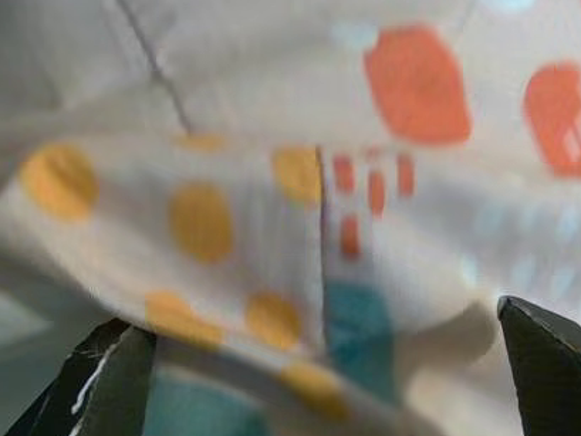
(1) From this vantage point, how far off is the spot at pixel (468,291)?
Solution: approx. 0.114 metres
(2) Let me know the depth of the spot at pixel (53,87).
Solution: approx. 0.105 metres
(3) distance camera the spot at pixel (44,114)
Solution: approx. 0.103 metres
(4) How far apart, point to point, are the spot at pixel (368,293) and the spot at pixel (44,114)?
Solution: approx. 0.067 metres
